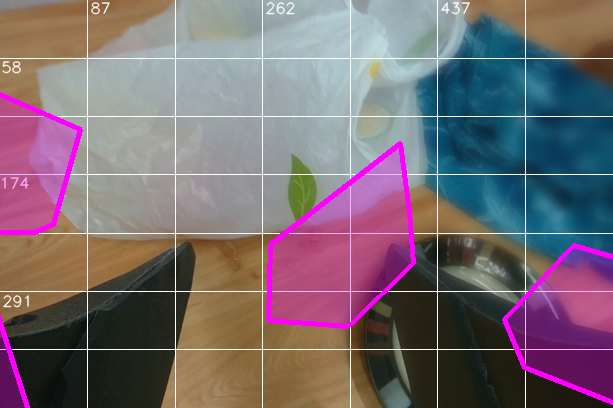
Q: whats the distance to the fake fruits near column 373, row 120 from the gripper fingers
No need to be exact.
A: approx. 238 mm
